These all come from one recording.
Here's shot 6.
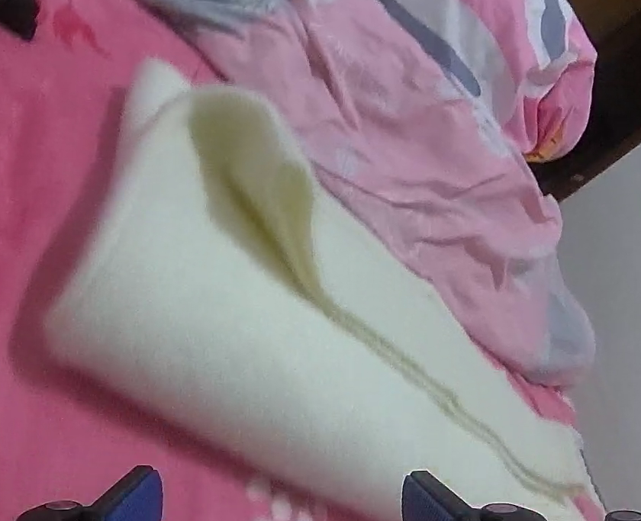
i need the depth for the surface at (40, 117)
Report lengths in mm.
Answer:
267 millimetres
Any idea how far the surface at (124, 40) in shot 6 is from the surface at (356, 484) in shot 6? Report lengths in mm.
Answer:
389 millimetres
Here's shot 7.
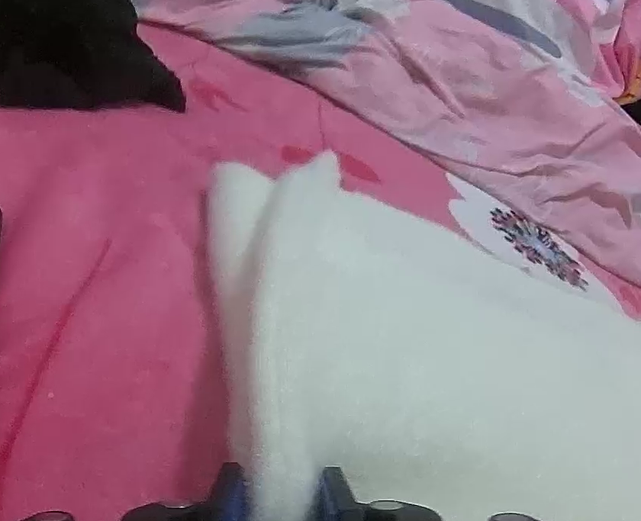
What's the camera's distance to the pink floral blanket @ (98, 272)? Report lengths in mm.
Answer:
222 millimetres
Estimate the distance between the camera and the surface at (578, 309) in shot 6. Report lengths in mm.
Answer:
921 millimetres
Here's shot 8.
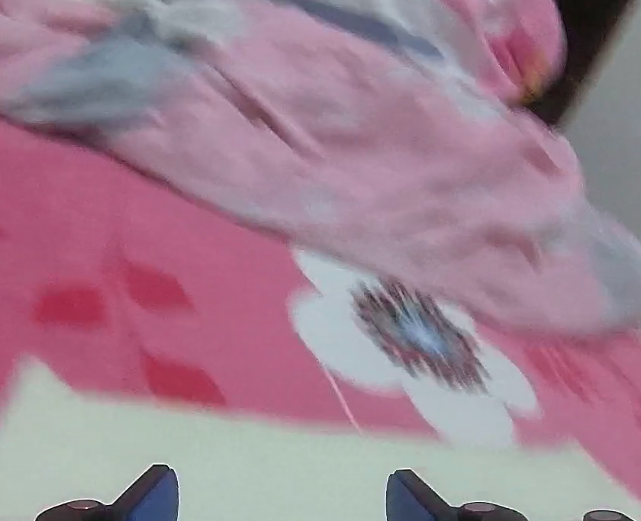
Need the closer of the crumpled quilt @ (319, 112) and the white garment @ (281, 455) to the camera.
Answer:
the white garment
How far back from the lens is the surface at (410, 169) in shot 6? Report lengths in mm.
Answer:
664 millimetres
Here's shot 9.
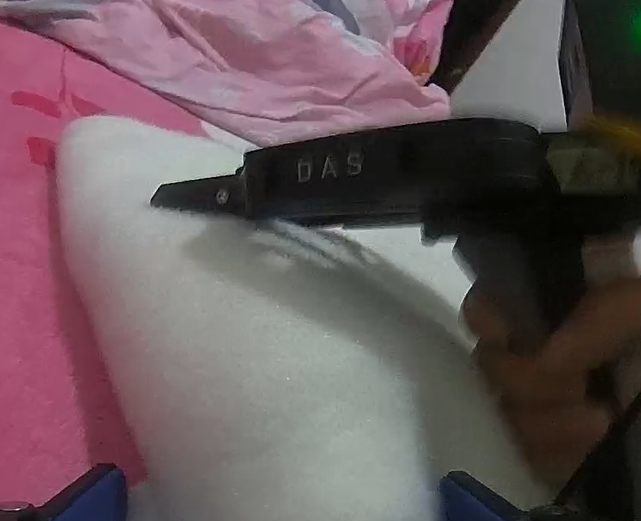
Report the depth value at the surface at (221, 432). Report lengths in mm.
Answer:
135 millimetres
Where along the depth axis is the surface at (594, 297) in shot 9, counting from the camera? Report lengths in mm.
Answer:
162 millimetres
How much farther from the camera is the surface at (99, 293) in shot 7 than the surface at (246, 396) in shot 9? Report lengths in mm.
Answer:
71 millimetres
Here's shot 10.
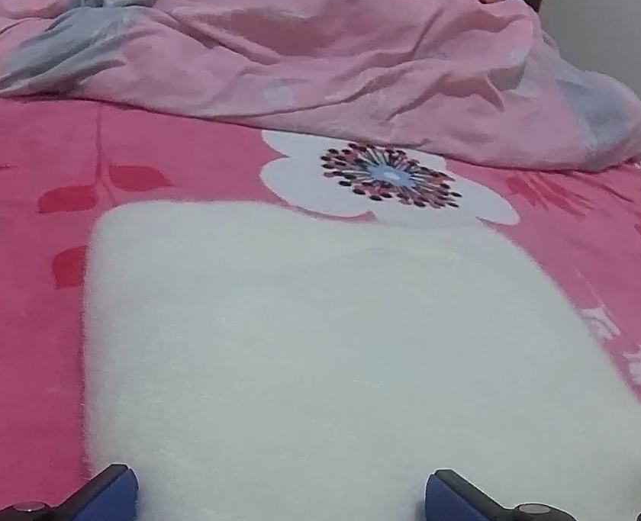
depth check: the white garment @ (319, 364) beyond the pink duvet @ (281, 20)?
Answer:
no
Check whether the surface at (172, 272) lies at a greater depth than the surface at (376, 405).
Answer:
yes
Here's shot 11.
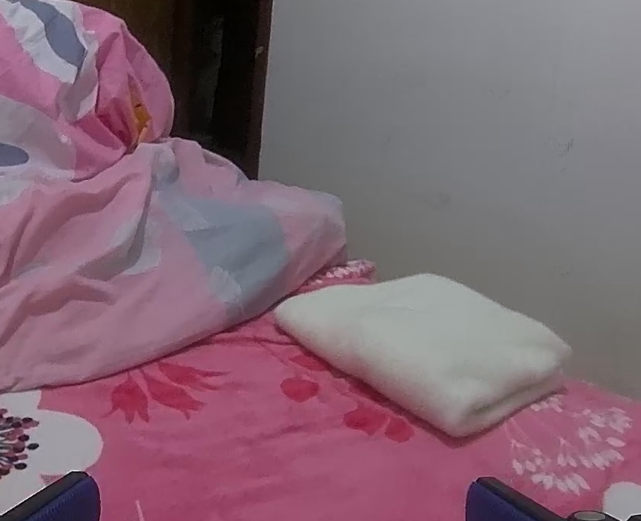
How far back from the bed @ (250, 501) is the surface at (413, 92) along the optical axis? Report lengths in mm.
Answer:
1202 millimetres
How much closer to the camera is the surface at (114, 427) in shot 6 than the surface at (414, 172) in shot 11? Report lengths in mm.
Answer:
1476 millimetres
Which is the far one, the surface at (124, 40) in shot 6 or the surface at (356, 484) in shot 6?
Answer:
the surface at (124, 40) in shot 6
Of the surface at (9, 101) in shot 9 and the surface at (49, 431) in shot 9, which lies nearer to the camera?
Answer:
the surface at (49, 431) in shot 9
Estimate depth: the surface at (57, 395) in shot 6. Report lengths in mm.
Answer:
166 millimetres
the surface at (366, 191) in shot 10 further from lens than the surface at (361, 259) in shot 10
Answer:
yes
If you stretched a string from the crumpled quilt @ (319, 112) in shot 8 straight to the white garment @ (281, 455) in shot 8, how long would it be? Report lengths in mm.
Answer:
423 millimetres
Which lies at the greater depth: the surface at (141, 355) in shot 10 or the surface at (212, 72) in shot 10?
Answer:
the surface at (212, 72) in shot 10
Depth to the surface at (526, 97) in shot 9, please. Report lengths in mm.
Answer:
1951 millimetres
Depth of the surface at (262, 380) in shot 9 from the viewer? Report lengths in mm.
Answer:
145 millimetres
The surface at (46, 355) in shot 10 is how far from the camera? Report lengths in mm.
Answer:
246 millimetres
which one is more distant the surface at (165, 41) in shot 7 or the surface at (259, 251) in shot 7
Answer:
the surface at (165, 41) in shot 7
